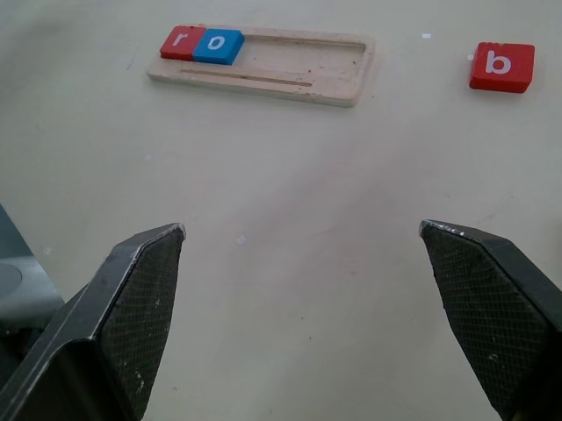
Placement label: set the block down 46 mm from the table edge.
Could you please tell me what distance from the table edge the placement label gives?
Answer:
The label gives a distance of 46 mm from the table edge.
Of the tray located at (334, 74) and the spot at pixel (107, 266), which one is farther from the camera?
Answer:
Farther: the tray located at (334, 74)
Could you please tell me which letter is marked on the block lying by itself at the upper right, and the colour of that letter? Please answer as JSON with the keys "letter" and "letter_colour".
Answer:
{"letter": "b", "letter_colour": "white"}
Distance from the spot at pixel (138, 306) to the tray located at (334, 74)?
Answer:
About 0.220 m.
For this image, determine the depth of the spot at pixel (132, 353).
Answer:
Looks like 0.065 m.
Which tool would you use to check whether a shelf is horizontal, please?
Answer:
A spirit level
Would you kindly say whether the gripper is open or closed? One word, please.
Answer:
Open
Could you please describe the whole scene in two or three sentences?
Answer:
A pale tabletop is seen from above, with two dark gripper fingers spread apart in the foreground. Near the top, a wooden tray holds a red block marked "r" and a blue block marked "o", with empty space beside them. A separate red block marked "b" lies on the table to the right.
